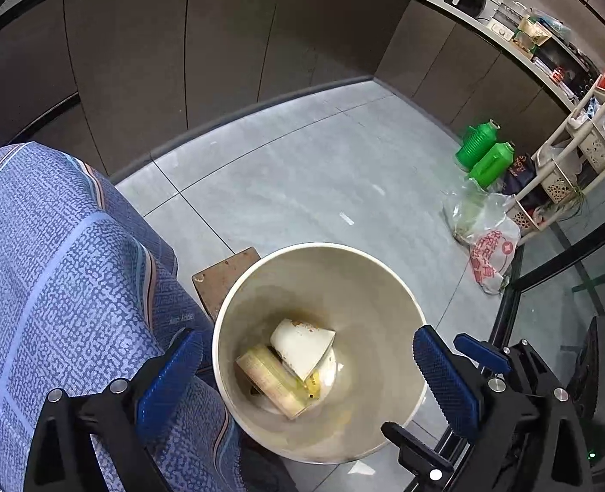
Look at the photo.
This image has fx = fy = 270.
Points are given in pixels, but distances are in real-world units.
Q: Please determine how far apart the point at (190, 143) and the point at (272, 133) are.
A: 0.327 m
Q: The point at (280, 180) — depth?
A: Estimated at 0.885 m.
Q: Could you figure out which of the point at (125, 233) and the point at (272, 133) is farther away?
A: It's the point at (272, 133).
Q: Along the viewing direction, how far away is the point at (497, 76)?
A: Close to 0.922 m.
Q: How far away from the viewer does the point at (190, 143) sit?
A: The point at (190, 143) sits about 0.885 m away.
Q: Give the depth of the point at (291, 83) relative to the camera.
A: 1.048 m from the camera.
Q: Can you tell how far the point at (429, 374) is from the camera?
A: Roughly 0.087 m from the viewpoint.
